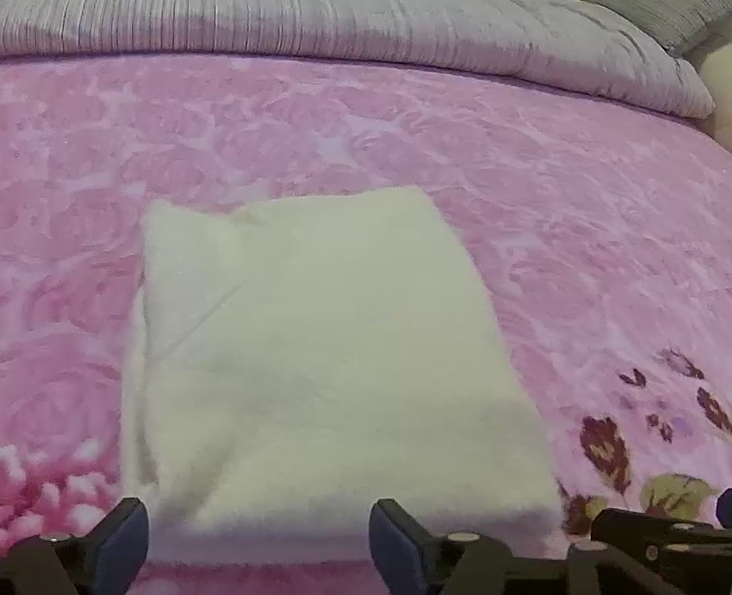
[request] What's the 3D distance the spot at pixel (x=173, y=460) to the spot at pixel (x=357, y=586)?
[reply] 11.1 cm
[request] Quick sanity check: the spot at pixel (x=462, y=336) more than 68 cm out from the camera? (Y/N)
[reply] N
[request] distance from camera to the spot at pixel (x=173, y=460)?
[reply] 21.9 cm
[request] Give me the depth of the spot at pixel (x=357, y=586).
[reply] 25.4 cm
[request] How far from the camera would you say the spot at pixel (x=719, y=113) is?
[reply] 117.3 cm
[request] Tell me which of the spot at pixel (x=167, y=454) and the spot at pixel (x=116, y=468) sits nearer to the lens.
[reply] The spot at pixel (x=167, y=454)
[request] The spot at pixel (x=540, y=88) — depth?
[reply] 109.8 cm
